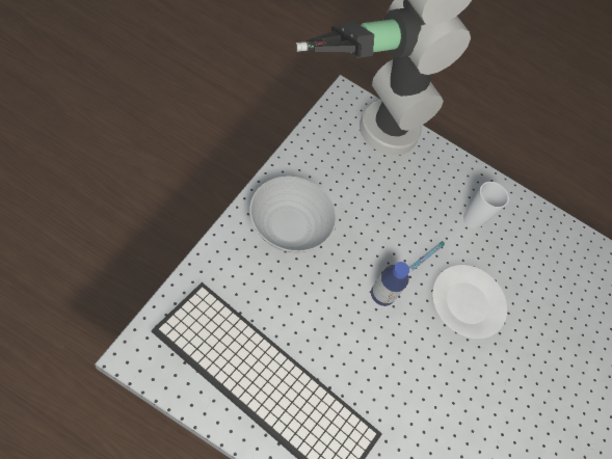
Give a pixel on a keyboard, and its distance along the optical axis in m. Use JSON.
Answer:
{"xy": [269, 386], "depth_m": 1.118}

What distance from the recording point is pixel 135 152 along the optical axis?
88.23 inches

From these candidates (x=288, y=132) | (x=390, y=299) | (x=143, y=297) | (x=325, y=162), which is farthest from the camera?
(x=288, y=132)

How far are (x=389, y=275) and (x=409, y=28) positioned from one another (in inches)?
17.66

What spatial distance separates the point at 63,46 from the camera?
2.407m

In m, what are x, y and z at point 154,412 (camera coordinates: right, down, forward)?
(-0.435, 0.527, 1.824)

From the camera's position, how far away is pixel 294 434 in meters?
1.089

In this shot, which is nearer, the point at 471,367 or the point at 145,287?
the point at 471,367

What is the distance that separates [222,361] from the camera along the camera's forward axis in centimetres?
112.4

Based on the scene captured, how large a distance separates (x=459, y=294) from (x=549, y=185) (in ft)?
4.802

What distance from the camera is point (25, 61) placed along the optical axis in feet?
7.666

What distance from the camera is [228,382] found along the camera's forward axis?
110.7 centimetres

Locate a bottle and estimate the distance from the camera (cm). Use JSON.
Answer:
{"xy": [391, 284], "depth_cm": 118.6}

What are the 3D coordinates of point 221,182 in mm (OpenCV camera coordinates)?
(-298, -168, 2251)

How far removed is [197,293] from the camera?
3.865 feet

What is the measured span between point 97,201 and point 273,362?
1210 millimetres

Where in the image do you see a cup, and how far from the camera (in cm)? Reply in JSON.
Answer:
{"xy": [483, 210], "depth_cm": 132.4}

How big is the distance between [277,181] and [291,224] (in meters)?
0.094

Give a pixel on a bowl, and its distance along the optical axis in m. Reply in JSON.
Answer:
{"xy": [293, 214], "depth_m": 1.319}

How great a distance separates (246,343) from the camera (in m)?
1.149
